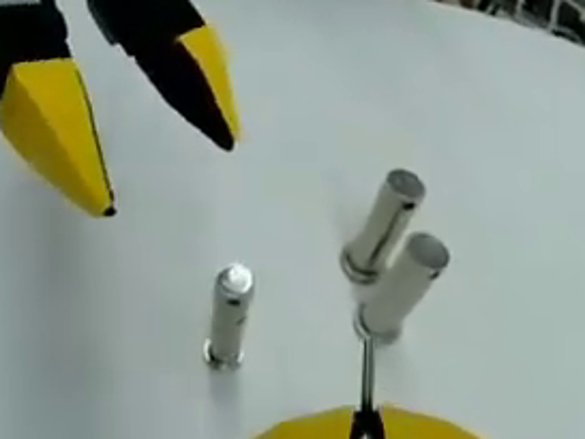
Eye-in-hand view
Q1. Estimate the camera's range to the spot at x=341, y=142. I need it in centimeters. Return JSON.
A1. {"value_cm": 31.5}

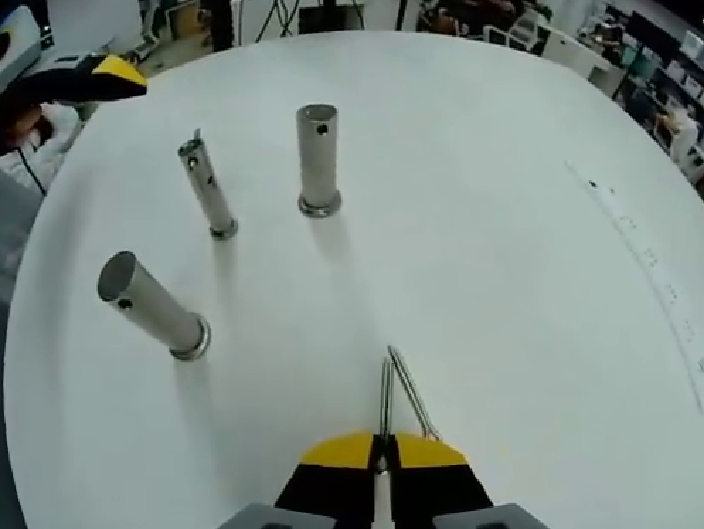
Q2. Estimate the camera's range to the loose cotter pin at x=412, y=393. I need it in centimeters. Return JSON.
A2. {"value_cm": 12.4}

